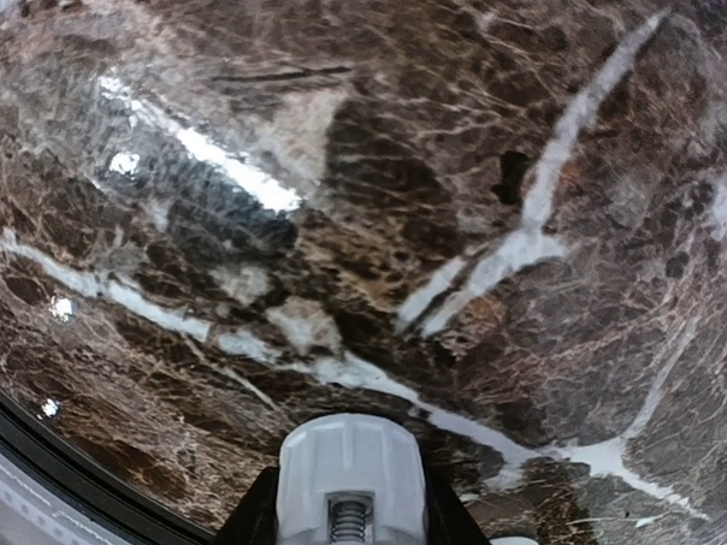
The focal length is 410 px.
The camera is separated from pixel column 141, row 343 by 8.0 centimetres.
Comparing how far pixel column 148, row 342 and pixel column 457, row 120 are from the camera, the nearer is pixel column 457, row 120.
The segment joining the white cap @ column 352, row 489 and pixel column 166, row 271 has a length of 5.3 centimetres.
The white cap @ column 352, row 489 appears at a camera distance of 6.9 centimetres.
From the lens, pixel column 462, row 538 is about 6.4 centimetres away.
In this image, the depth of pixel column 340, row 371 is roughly 7.9 centimetres.
